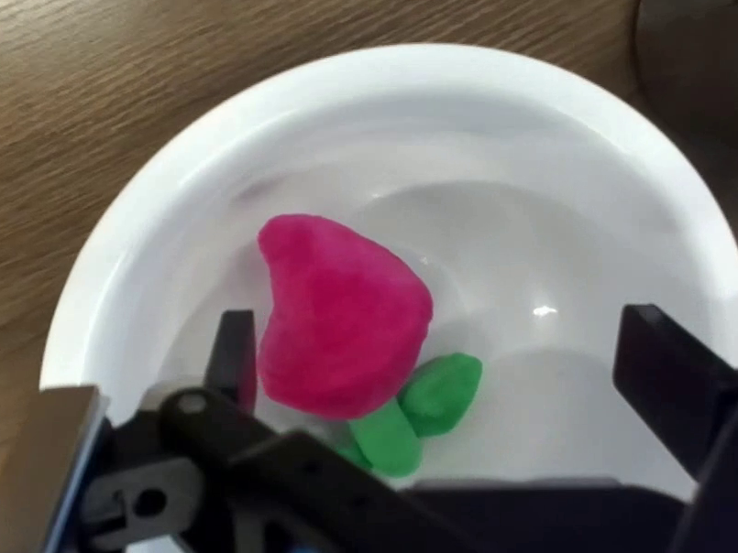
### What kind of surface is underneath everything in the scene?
It is a brown surface with a wood grain look, like a table top.

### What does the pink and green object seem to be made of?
It seems to be made of a soft, fuzzy fabric, like a plush toy.

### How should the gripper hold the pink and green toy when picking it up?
Gently, around its pink body

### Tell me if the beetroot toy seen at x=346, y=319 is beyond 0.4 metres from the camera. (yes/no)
No

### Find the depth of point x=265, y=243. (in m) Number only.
0.208

